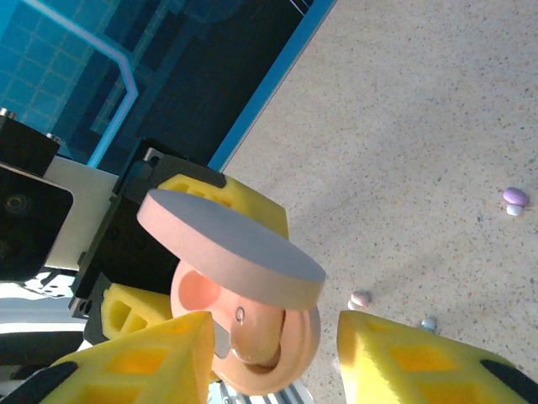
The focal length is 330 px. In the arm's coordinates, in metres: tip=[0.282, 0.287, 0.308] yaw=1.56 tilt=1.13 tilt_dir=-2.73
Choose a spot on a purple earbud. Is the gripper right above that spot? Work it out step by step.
Purple earbud: at (514, 197)
Spot straight below the gripper: (275, 327)
Offset right in the picture ≈ 0.062 m
Offset up in the picture ≈ 0.142 m
Picture right, in the arm's axes = (cos(yaw), sin(yaw)) = (cos(1.56), sin(1.56)) = (0.011, 1.000)
Picture up, in the arm's axes = (-sin(yaw), cos(yaw)) = (-1.000, 0.011)
Move = offset right × picture right + offset up × picture up = 0.062 × (0.011, 1.000) + 0.142 × (-1.000, 0.011) = (-0.141, 0.064) m
New position = tip + move = (0.282, 0.287) + (-0.141, 0.064) = (0.141, 0.351) m
Length of the move = √((-0.141)² + 0.064²) = 0.155 m
Lined up (within 0.02 m)? 0.155 ≥ 0.02, so no
